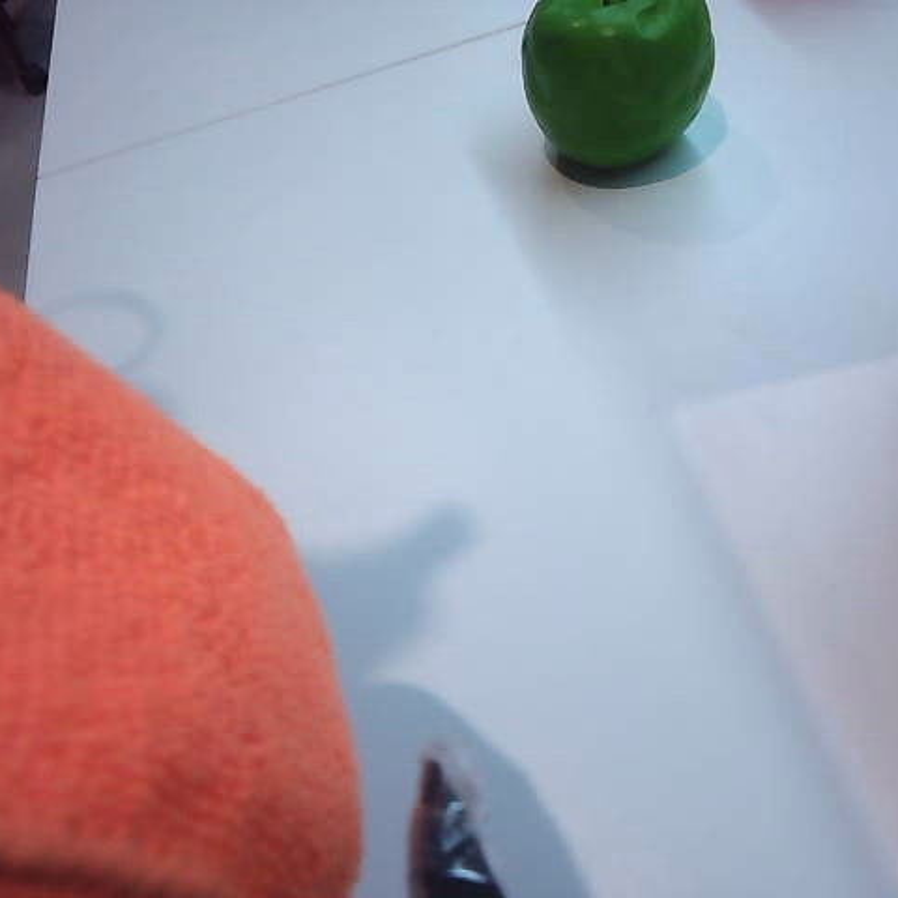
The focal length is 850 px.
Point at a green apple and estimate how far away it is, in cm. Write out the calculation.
Position in the image: (616, 70)
Opposite edges: (524, 84), (709, 84)
Size in the image = 709 − 524 = 185 px
Physical size ≈ 7.6 cm
Distance from the camera = focal length × physical size ÷ size in the image = 850 × 7.6 ÷ 185 = 34.9 cm
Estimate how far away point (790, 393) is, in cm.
29.8
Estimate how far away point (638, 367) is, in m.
0.32
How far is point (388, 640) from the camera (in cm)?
27.1
